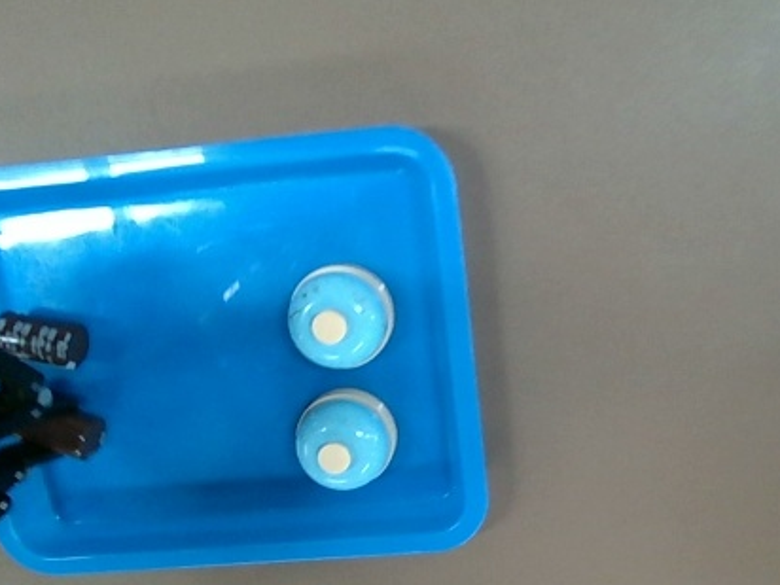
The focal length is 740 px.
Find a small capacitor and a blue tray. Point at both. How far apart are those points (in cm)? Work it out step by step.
Small capacitor: pixel (38, 339), depth ≈ 44.8 cm
Blue tray: pixel (177, 254), depth ≈ 45.9 cm
Offset in the image plane ≈ 9.8 cm
Depth offset = 45.9 − 44.8 = 1.1 cm
Total distance = √(offset in the image plane² + depth offset²) = √(9.8² + 1.1²) = 9.9 cm
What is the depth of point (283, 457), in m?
0.493
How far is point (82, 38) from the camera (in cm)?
42.9
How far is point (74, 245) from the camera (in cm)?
46.0
